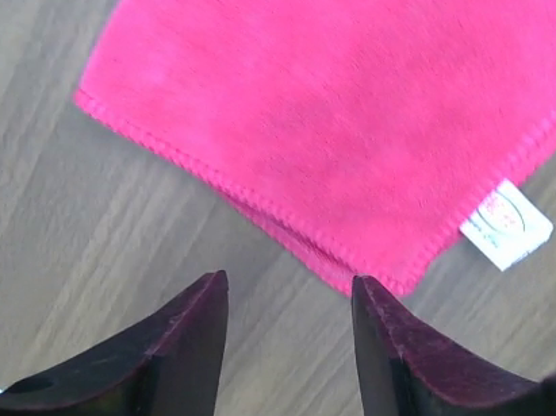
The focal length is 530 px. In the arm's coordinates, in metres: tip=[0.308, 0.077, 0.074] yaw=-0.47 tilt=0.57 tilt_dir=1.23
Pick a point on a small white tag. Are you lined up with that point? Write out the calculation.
Small white tag: at (509, 223)
Going straight down, the gripper lands at: (304, 227)
Offset right in the image ≈ 0.075 m
Offset up in the image ≈ 0.002 m
Image right, in the arm's axes = (cos(yaw), sin(yaw)) = (cos(-0.47), sin(-0.47)) = (0.892, -0.453)
Image up, in the arm's axes = (-sin(yaw), cos(yaw)) = (0.453, 0.892)
Move = offset right × image right + offset up × image up = 0.075 × (0.892, -0.453) + 0.002 × (0.453, 0.892) = (0.068, -0.032) m
New position = tip + move = (0.308, 0.077) + (0.068, -0.032) = (0.376, 0.045) m
Length of the move = √(0.068² + (-0.032)²) = 0.075 m
Lined up (within 0.02 m)? 0.075 ≥ 0.02, so no
